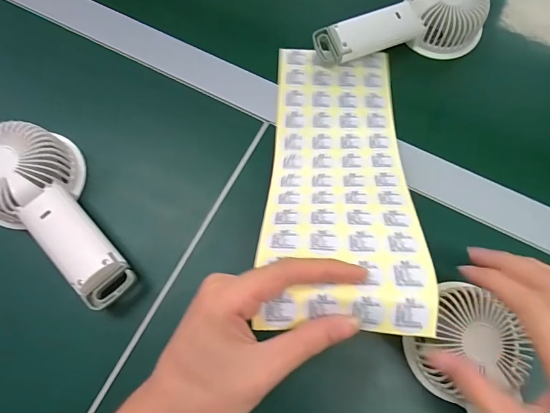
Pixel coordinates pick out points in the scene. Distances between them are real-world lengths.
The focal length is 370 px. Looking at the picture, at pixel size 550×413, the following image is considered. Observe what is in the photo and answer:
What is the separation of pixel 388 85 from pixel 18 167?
33.5 centimetres

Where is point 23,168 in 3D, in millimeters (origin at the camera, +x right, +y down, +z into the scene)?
(-200, -30, 318)

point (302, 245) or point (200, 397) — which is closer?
point (200, 397)

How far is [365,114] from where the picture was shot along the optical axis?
356 mm

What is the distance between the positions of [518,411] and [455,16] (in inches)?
13.76

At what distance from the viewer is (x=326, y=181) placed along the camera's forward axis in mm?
310

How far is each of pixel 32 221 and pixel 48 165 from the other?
0.162 feet

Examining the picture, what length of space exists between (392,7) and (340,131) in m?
0.14

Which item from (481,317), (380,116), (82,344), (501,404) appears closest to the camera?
(501,404)

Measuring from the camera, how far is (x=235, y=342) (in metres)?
0.21

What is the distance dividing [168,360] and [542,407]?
0.690 ft

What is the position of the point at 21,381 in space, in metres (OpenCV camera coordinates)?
(-0.356, 0.248, 0.561)

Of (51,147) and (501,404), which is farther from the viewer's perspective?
(51,147)

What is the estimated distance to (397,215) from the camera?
0.878ft

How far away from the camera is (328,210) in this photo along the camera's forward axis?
277mm

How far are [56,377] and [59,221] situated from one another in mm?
422

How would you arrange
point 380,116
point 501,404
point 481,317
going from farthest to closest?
point 380,116 > point 481,317 > point 501,404

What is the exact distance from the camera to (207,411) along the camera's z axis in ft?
0.69

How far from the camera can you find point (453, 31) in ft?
1.21

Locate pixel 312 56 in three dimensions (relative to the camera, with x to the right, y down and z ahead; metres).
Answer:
(0.041, -0.156, 0.387)

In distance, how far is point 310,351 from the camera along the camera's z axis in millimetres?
218

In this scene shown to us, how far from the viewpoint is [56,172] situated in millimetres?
335
